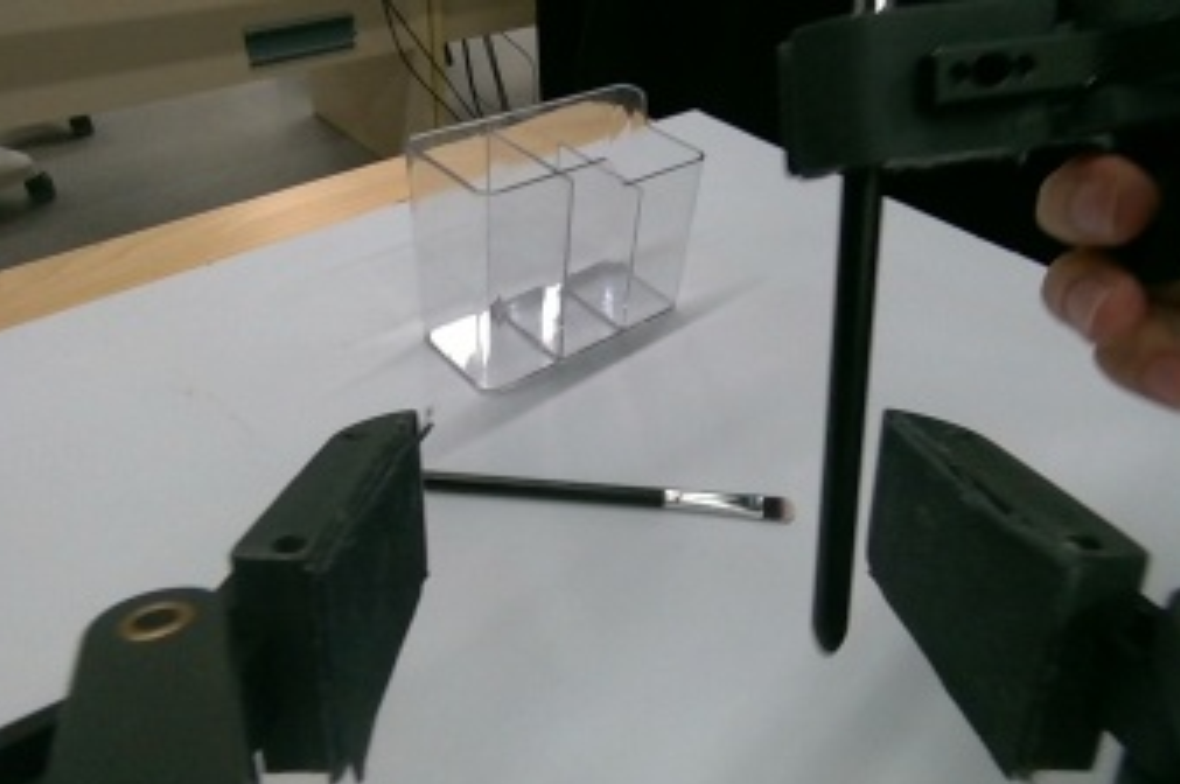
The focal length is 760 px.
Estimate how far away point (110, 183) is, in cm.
170.1
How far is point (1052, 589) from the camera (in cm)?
6.9
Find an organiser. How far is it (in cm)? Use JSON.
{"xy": [551, 183], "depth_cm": 29.9}
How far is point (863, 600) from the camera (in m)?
0.282
